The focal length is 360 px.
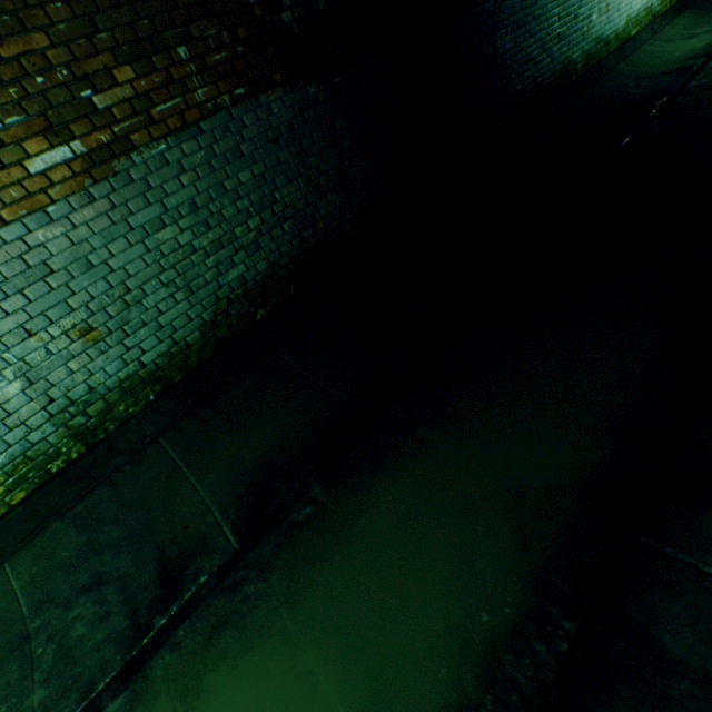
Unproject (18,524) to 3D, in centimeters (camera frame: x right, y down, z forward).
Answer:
(-251, 125, 265)

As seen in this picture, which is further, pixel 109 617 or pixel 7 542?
pixel 7 542

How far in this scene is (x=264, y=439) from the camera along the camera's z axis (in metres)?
2.90

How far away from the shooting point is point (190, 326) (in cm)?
322

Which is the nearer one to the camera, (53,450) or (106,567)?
(106,567)

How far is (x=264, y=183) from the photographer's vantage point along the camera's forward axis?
3.38m

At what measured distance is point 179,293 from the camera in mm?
3117

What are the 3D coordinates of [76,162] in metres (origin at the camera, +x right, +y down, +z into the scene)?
(-1.99, -1.37, 2.53)

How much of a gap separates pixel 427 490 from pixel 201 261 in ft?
8.72

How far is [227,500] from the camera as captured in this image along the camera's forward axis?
8.48ft

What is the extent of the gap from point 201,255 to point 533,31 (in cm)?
618

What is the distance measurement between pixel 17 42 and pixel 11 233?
115cm

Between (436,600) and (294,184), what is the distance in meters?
3.58

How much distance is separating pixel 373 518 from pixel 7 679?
7.88 feet

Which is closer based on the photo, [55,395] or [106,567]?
[106,567]

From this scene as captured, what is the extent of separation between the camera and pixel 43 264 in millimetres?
2537

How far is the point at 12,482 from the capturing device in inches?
105

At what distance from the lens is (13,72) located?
224 centimetres

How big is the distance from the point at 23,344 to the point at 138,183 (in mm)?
1459

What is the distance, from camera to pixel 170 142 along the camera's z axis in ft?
9.37

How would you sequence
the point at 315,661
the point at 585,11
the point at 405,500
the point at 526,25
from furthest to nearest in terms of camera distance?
the point at 585,11 → the point at 526,25 → the point at 405,500 → the point at 315,661

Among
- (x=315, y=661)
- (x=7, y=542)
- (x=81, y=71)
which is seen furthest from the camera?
(x=7, y=542)

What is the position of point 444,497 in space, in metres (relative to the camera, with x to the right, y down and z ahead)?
(0.51, 0.82, 2.05)
